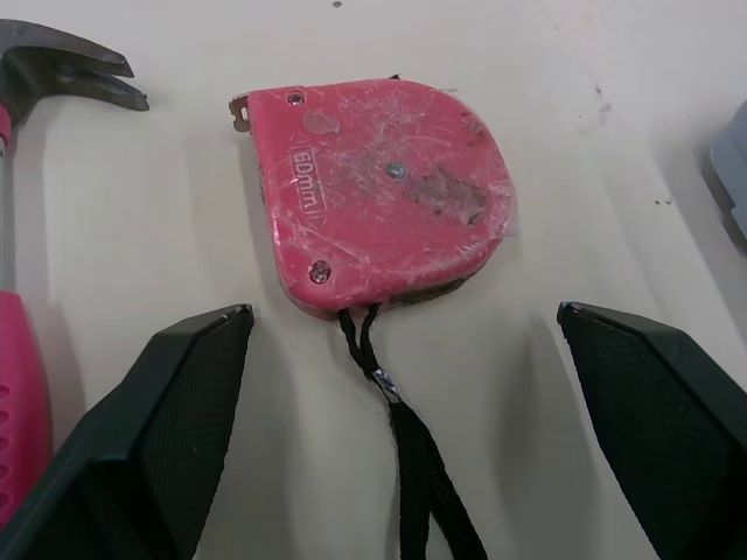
Prompt: how wide would u say the pink tape measure near [386, 193] is
Response: I'd say 56 mm.

